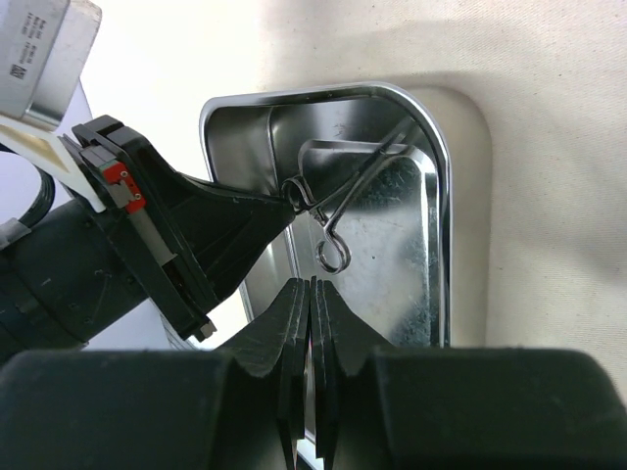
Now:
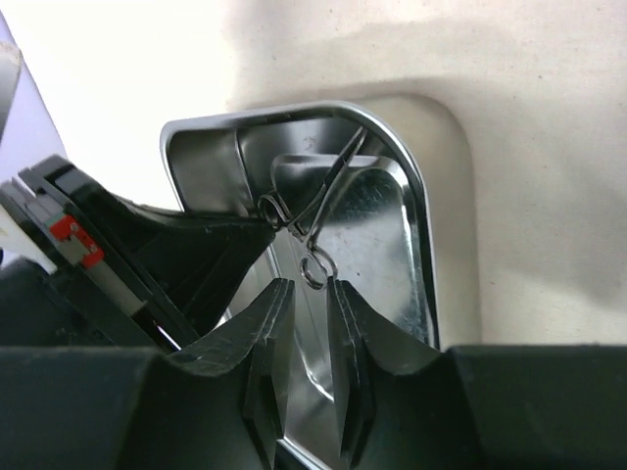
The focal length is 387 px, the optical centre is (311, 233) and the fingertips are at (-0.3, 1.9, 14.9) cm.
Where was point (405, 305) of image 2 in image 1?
[415, 290]
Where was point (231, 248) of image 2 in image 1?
[254, 221]
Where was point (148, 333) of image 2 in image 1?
[176, 287]
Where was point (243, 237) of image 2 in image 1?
[265, 213]
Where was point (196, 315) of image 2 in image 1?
[216, 279]
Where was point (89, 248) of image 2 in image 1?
[134, 195]
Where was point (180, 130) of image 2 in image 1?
[221, 107]
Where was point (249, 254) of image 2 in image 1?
[269, 230]
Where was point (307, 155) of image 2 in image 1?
[335, 141]
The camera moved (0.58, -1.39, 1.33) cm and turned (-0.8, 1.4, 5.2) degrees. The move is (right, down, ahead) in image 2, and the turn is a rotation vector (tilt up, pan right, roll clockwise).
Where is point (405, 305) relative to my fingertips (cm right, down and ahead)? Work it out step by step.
In image 1: (415, 290)
Lens distortion: small
With the camera's turn undone = (415, 290) rotated by (0.8, -1.4, -5.2) degrees = (409, 275)
Shift in y = 275 - 305 = -30 px
Pixels from centre = 275 - 233 = 42 px
Depth = (focal length · move down - pixels from centre · move ahead) / shift = (387 · (-1.39) - 42 · 1.33) / (-30) = (-537.93 - 55.86) / (-30) = -593.79 / (-30) = 19.8 cm
Right of the camera = (x - centre x) · depth / focal length = (405 - 311) · 19.8 / 387 = 4.8 cm
Down from the camera = (y - centre y) · depth / focal length = (305 - 233) · 19.8 / 387 = 3.7 cm
Offset = (right, down, depth) - fingertips = (4.8, 3.7, 19.8) - (-0.3, 1.9, 14.9) = (5.1, 1.8, 4.9) cm
Between the fingers? no
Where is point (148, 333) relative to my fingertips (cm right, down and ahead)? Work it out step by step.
In image 1: (176, 287)
Lens distortion: small
With the camera's turn undone = (176, 287) rotated by (0.8, -1.4, -5.2) degrees = (171, 294)
Shift in y = 294 - 333 = -39 px
Pixels from centre = 294 - 233 = 61 px
Depth = (focal length · move down - pixels from centre · move ahead) / shift = (387 · (-1.39) - 61 · 1.33) / (-39) = (-537.93 - 81.13) / (-39) = -619.06 / (-39) = 15.9 cm
Right of the camera = (x - centre x) · depth / focal length = (148 - 311) · 15.9 / 387 = -6.7 cm
Down from the camera = (y - centre y) · depth / focal length = (333 - 233) · 15.9 / 387 = 4.1 cm
Offset = (right, down, depth) - fingertips = (-6.7, 4.1, 15.9) - (-0.3, 1.9, 14.9) = (-6.4, 2.2, 1.0) cm
Between the fingers? no
